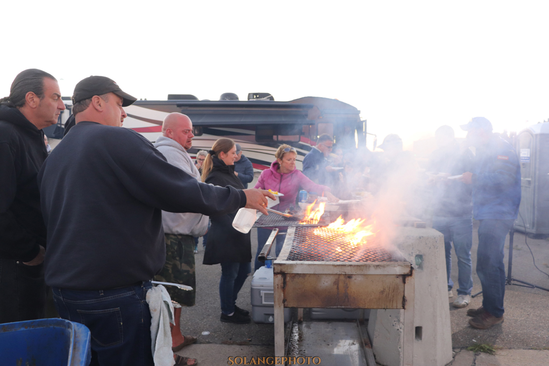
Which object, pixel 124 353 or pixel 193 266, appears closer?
pixel 124 353

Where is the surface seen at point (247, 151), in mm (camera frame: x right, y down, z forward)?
(-743, -845, 8945)

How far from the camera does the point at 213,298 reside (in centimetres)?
453

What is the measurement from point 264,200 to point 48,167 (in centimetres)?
114

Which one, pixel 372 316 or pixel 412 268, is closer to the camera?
pixel 412 268

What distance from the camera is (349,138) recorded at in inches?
341

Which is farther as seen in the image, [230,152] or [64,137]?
[230,152]

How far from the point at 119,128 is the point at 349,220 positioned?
266cm

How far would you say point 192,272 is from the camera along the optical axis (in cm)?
315

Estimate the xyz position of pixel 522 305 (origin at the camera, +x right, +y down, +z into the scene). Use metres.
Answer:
(3.07, 1.52, 4.08)

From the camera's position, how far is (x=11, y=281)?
2.00 metres

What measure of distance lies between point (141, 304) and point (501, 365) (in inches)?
123

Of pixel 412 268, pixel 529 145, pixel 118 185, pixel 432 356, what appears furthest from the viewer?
pixel 529 145

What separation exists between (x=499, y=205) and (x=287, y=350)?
2.65 meters

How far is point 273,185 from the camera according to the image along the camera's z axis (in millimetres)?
4664

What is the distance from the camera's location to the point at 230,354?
10.5ft

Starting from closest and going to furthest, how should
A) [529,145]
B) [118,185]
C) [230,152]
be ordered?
[118,185] < [230,152] < [529,145]

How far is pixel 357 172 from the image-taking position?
738cm

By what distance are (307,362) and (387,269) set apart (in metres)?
1.46

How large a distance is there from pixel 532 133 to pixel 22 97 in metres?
8.90

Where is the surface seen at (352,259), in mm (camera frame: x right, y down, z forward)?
(537, 526, 2275)

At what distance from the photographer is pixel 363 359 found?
2.97 meters

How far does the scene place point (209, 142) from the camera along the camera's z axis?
344 inches
